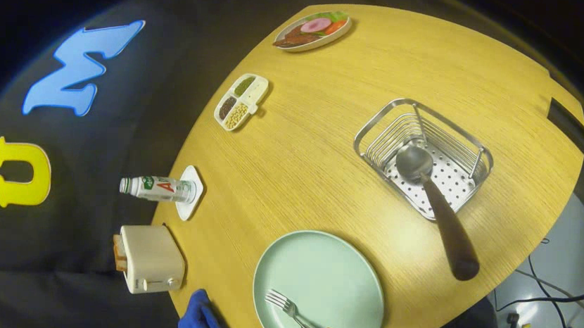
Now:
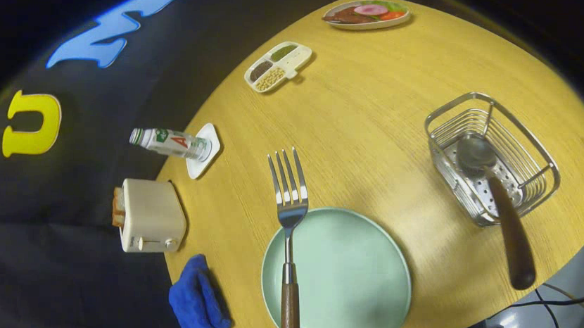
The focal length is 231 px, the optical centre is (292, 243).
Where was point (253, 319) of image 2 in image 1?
out of view
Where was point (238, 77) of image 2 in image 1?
[209, 117]
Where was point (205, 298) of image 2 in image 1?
[210, 327]
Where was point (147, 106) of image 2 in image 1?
[130, 155]
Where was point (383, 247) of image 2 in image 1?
[352, 258]
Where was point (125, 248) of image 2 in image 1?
[131, 290]
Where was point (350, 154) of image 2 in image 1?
[312, 180]
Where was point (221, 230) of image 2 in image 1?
[215, 264]
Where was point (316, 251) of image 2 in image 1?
[296, 270]
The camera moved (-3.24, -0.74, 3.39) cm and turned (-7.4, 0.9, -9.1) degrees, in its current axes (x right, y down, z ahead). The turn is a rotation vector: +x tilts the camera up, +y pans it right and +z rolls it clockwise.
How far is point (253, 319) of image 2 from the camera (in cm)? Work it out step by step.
Match in image 1: out of view, so can't triangulate
Estimated depth ≈ 36.8 cm
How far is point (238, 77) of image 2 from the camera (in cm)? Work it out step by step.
Match in image 1: (209, 117)
Lens distortion: too large to triangulate
Estimated depth ≈ 45.8 cm
